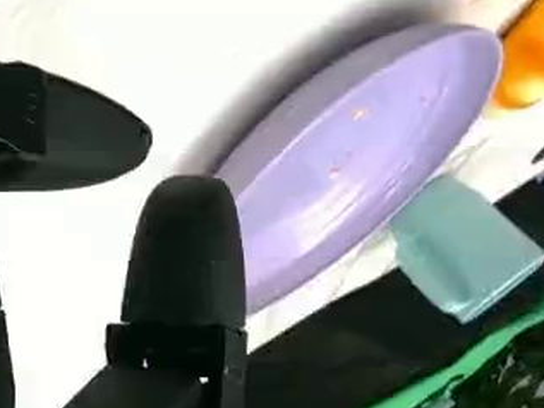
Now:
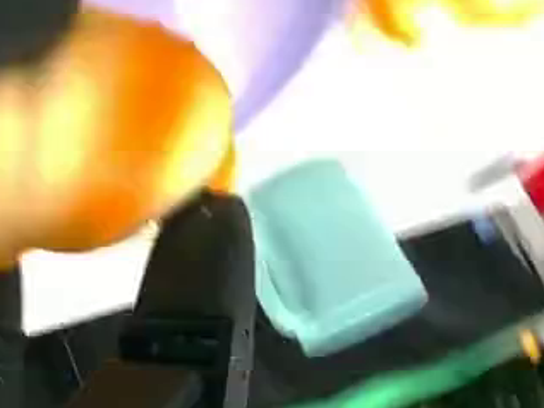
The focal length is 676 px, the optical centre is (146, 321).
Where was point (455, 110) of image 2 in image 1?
[531, 114]
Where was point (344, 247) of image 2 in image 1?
[480, 241]
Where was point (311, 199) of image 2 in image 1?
[444, 211]
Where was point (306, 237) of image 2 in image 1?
[449, 240]
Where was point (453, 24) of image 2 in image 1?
out of view
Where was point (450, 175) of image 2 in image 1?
[527, 155]
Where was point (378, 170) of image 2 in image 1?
[476, 171]
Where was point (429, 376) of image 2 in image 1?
[529, 319]
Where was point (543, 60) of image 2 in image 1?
out of view
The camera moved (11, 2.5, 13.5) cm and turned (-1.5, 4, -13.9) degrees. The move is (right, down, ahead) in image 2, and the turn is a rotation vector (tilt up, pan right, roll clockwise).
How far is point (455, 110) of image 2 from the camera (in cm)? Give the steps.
Same point in image 1: (531, 114)
Lens distortion: too large to triangulate
Depth ≈ 41.3 cm
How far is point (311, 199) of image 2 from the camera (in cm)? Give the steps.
Same point in image 1: (444, 211)
Lens distortion: small
Without the rotation = (444, 211) rotated by (1.5, -4, 13.9) degrees = (410, 264)
Disparity in x = 410 − 311 = 99 px
Pixels from centre = 410 − 146 = 264 px
Depth = (focal length × move right − pixels from centre × move ahead) / disparity = (676 × 11 − 264 × 13.5) / 99 = (7436 − 3564) / 99 = 3872 / 99 = 39.1 cm
